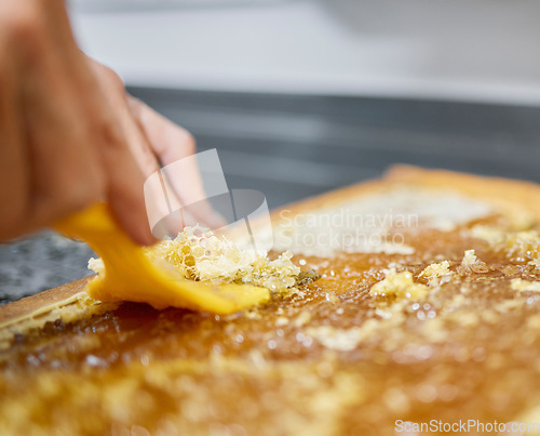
In the depth comparison of the yellow plastic scraper located at 146,273 and pixel 3,142, the closer one is pixel 3,142.
The straight-line distance between pixel 66,194 and the yellow plastic scraper located at 146,273 is 7 cm.
Comparing pixel 66,194 and pixel 173,287, the more distant object is pixel 173,287.
Pixel 173,287 and pixel 467,311 sit about 14 cm from each other.
The image puts pixel 467,311 at a depth of 40 cm.
